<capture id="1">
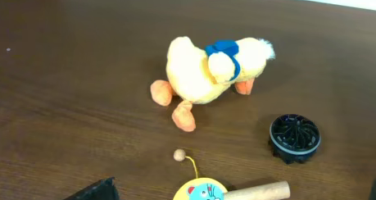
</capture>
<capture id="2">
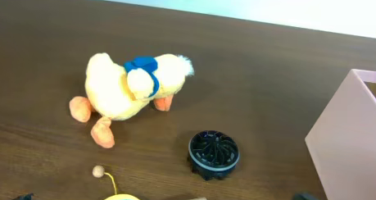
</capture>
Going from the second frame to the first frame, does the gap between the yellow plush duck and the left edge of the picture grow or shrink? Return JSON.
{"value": "grow"}
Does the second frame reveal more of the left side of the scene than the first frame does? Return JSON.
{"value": "no"}
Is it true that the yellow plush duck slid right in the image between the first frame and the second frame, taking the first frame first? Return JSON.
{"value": "no"}
